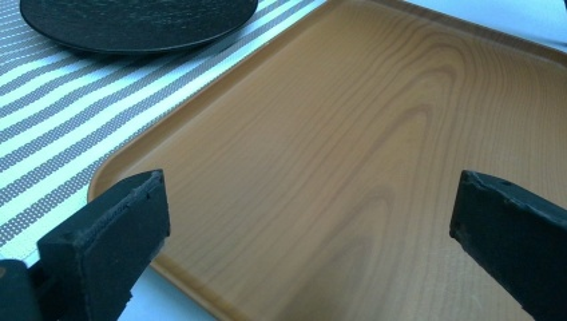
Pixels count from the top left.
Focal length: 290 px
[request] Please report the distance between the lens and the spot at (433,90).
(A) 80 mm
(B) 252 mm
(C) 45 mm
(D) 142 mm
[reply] (B)
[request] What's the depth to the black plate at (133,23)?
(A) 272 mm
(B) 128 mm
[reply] (A)
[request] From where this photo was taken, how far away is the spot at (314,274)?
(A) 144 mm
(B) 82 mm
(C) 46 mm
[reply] (A)
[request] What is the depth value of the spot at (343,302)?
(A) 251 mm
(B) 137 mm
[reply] (B)
